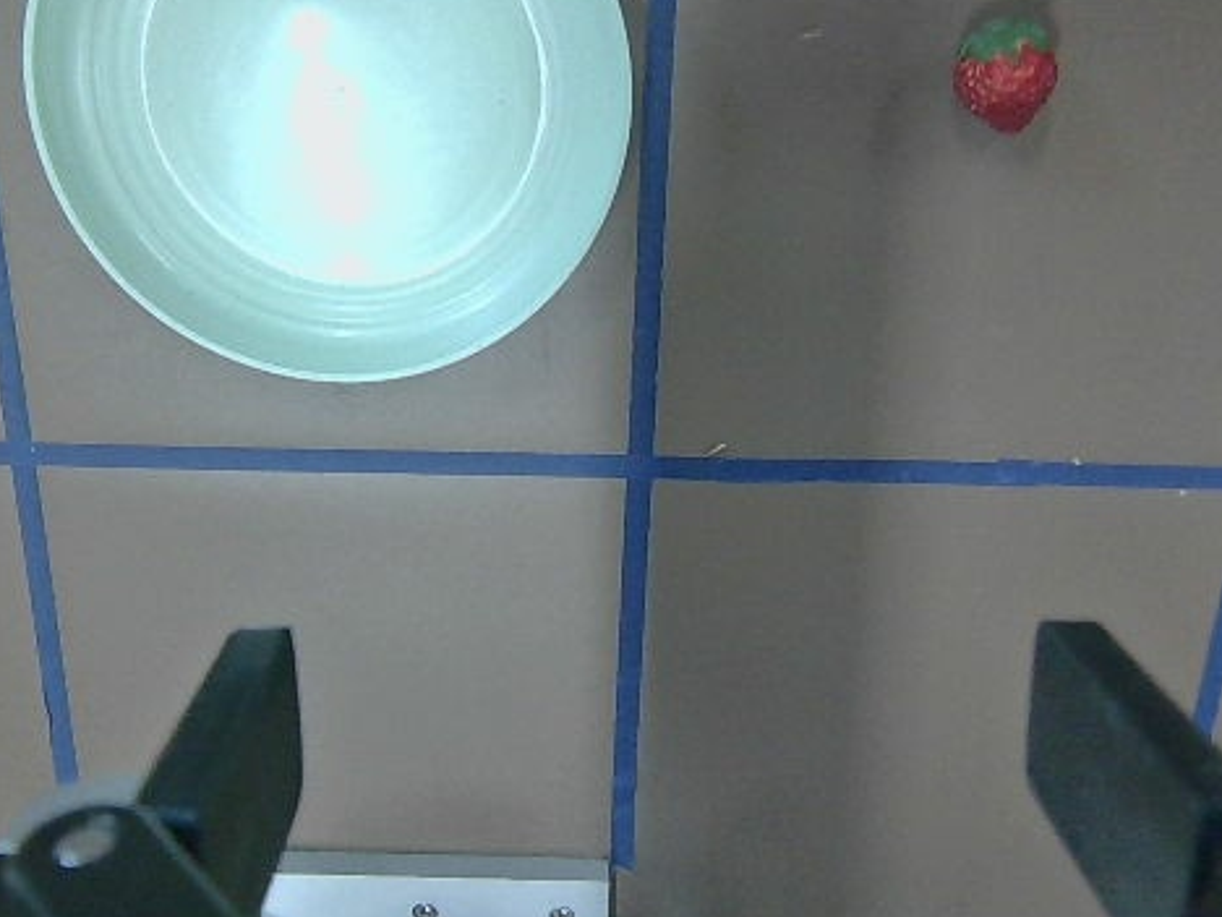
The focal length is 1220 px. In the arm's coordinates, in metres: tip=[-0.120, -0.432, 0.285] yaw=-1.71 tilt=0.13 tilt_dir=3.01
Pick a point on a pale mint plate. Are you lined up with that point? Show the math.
Pale mint plate: at (330, 95)
Spot straight below the gripper: (621, 191)
Gap right in the image ≈ -0.100 m
Gap up in the image ≈ 0.035 m
Image right, in the arm's axes = (cos(yaw), sin(yaw)) = (cos(-1.71), sin(-1.71)) = (-0.139, -0.990)
Image up, in the arm's axes = (-sin(yaw), cos(yaw)) = (0.990, -0.139)
Move = gap right × image right + gap up × image up = -0.100 × (-0.139, -0.990) + 0.035 × (0.990, -0.139) = (0.049, 0.094) m
New position = tip + move = (-0.120, -0.432) + (0.049, 0.094) = (-0.071, -0.338) m
Distance to move = √(0.049² + 0.094²) = 0.106 m
Lined up (within 0.02 m)? 0.106 ≥ 0.02, so no
